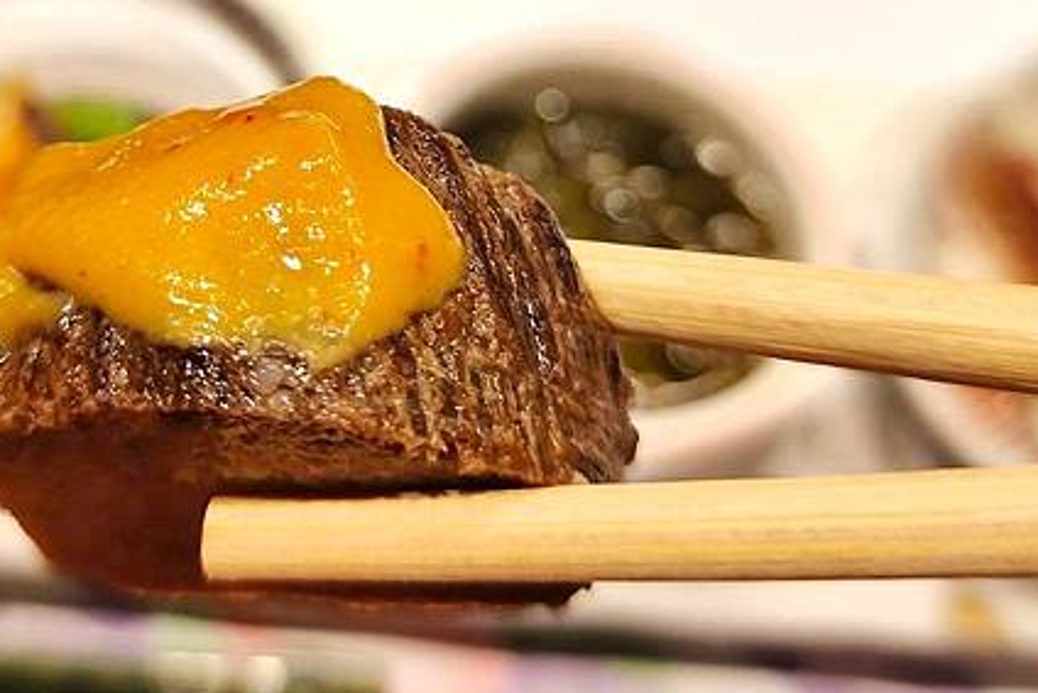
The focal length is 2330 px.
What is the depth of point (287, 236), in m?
0.247
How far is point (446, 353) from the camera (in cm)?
25.1
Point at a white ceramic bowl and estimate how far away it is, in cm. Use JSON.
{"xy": [743, 121], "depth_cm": 36.8}
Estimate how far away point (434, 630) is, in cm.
36.2
